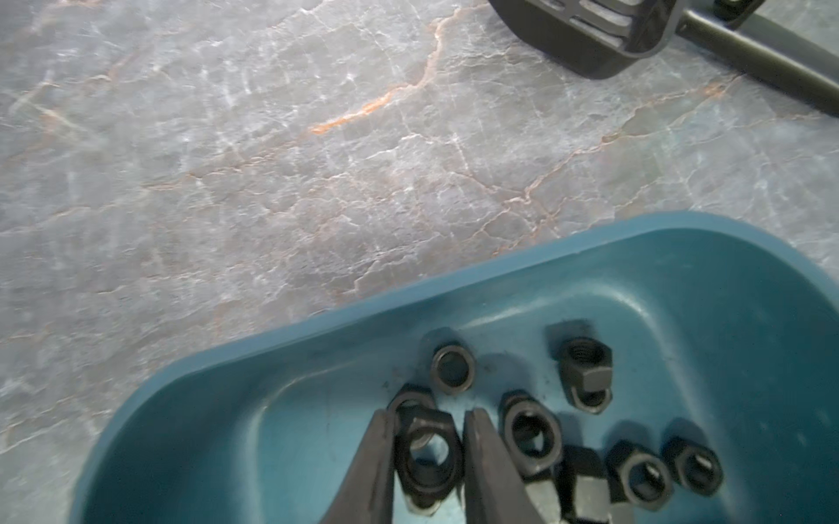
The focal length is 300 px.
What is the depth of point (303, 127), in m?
0.18
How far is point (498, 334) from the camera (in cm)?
15.0
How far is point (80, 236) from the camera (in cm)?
18.2
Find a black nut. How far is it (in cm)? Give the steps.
Pixel: (691, 461)
Edge pixels: (682, 486), (702, 446)
Size in pixels = √((702 − 682)² + (486 − 446)²) = 45 px
Physical size ≈ 1.8 cm
Depth = focal length × physical size ÷ size in pixels = 300 × 1.8 ÷ 45 = 12.0 cm
